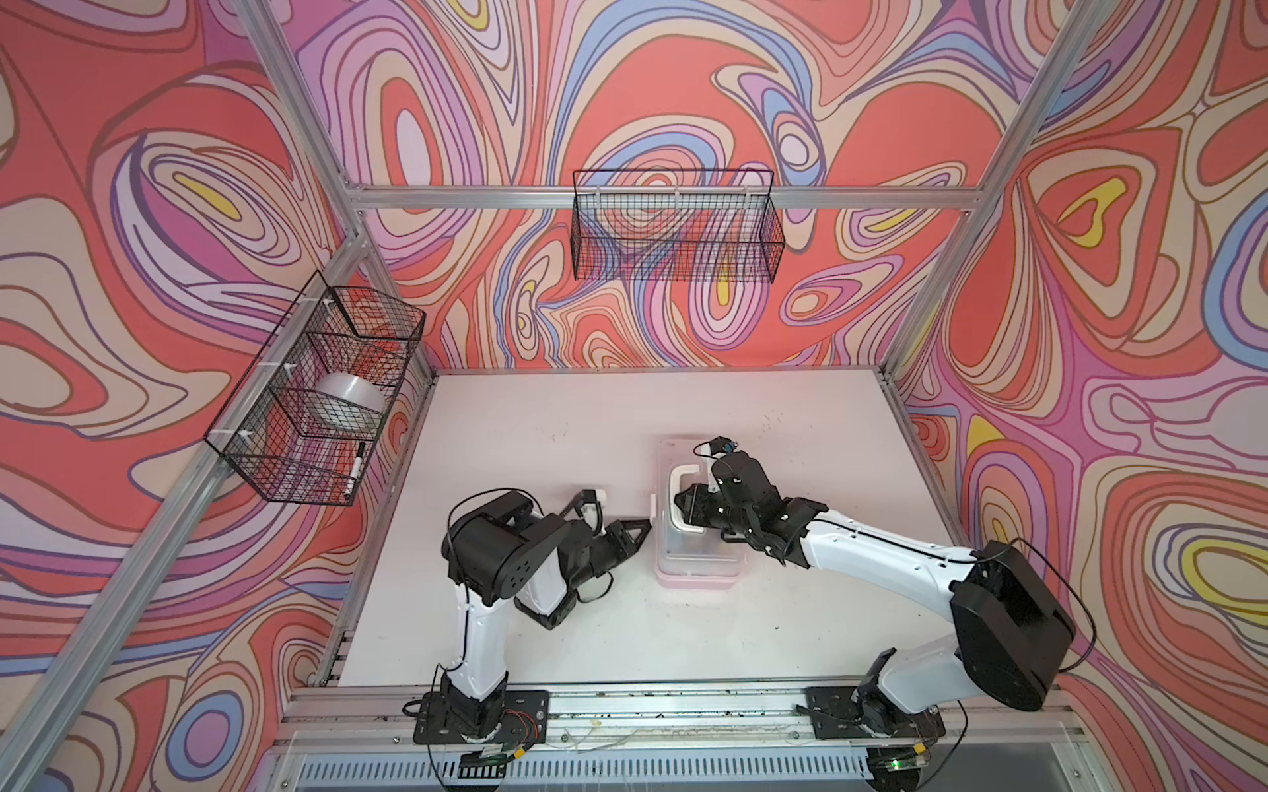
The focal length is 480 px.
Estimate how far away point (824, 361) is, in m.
1.289
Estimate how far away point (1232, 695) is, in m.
0.543
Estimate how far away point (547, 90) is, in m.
0.816
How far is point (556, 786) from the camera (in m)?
0.693
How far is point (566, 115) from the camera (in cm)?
84.9
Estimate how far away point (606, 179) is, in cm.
92.6
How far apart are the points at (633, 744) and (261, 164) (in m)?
1.041
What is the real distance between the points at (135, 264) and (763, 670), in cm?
100.1
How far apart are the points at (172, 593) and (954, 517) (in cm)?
131.0
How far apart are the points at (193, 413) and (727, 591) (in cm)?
83.4
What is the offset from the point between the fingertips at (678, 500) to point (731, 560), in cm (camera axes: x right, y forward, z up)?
8.2, -6.2, -8.9
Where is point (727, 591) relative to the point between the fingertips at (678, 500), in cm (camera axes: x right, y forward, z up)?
8.9, 1.1, -16.6
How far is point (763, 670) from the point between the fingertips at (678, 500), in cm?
30.7
